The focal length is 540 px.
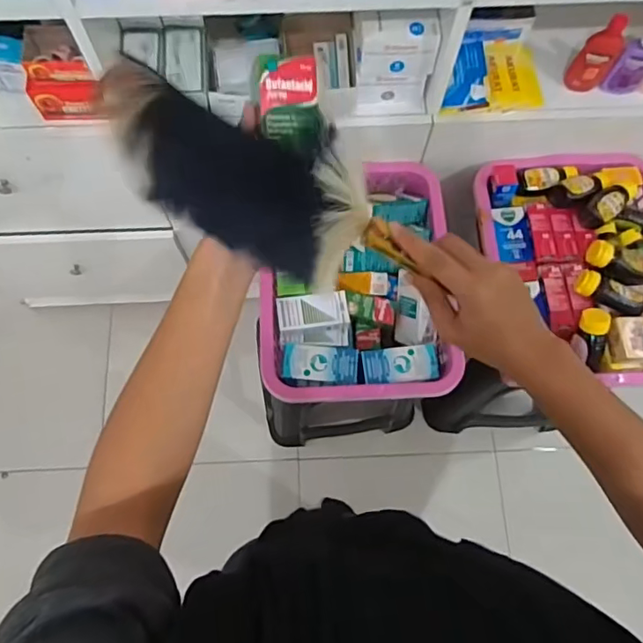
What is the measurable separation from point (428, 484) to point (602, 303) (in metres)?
0.73

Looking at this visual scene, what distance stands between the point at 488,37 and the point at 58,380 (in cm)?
136.9

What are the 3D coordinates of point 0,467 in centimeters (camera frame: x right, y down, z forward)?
(-89.7, 40.8, 150.5)

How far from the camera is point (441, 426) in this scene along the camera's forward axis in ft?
4.41

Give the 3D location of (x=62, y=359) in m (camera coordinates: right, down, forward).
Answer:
(-0.739, 0.110, 1.537)

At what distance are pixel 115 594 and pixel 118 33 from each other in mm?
814

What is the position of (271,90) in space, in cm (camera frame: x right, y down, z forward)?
(-3.6, -16.4, 38.7)

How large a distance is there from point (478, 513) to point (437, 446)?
0.19m

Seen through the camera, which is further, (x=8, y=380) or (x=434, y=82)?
(x=8, y=380)

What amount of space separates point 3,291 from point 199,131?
1.27m

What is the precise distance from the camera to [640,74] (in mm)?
850

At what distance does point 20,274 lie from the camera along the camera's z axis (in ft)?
4.54

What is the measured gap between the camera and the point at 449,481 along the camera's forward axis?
1.39 meters

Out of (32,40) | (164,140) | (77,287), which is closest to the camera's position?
(164,140)

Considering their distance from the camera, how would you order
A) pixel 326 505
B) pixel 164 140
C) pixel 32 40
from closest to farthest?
pixel 164 140 → pixel 32 40 → pixel 326 505

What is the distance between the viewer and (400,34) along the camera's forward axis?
0.76 m

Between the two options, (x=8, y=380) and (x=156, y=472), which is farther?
(x=8, y=380)

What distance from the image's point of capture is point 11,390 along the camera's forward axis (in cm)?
149.1

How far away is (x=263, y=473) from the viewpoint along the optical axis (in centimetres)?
133.9

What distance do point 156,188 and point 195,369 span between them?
132 mm

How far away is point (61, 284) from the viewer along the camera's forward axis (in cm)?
144.8

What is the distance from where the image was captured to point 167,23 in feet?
2.68

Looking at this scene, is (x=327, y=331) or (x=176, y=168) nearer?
(x=176, y=168)
